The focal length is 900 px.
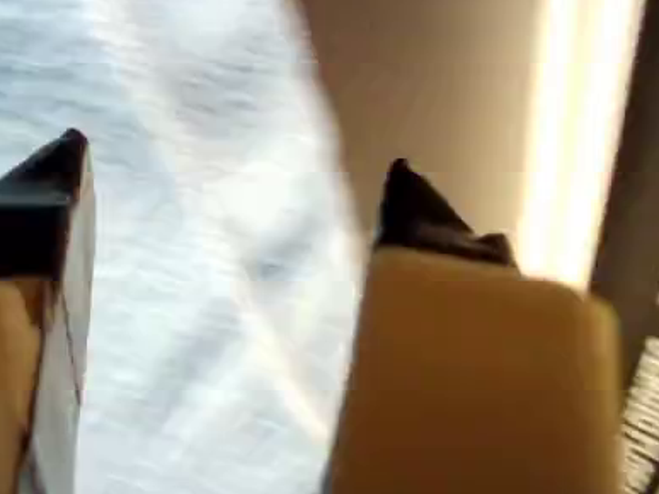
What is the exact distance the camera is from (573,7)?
12.43 inches

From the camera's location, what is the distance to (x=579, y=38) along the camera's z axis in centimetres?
32.9

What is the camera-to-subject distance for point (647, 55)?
0.42 m

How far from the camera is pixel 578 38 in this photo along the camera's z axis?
0.33m
